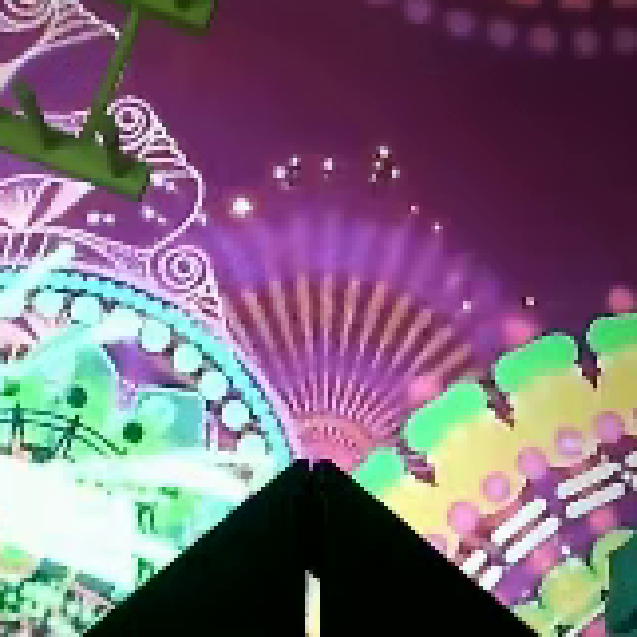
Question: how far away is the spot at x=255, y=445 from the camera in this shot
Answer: 53.2 centimeters

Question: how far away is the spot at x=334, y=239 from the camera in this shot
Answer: 55.4 centimeters

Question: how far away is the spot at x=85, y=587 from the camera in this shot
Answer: 51.0 centimeters

